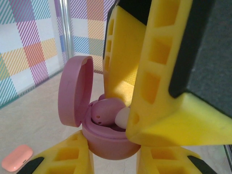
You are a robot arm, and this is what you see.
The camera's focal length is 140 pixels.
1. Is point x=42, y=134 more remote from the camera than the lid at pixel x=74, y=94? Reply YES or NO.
YES.
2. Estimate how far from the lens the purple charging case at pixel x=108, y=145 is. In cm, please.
7.1
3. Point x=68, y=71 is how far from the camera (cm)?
6.9
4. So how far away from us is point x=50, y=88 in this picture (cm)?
61.4
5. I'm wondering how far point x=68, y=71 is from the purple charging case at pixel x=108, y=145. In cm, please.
4.2
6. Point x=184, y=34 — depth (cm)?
3.4
